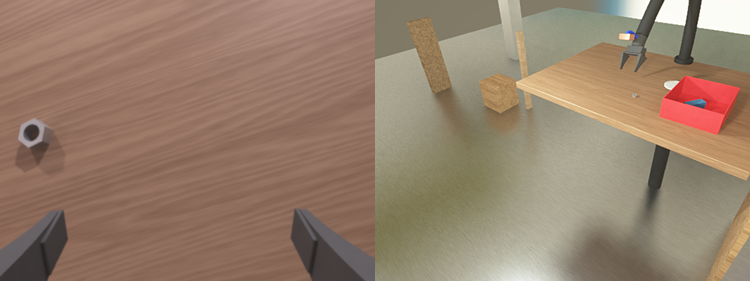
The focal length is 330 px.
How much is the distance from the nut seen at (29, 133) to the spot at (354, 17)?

Estimated: 20.7 centimetres.

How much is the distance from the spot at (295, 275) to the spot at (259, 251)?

Estimated: 2.1 centimetres.

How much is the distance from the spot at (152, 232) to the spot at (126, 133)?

Estimated: 6.0 centimetres.

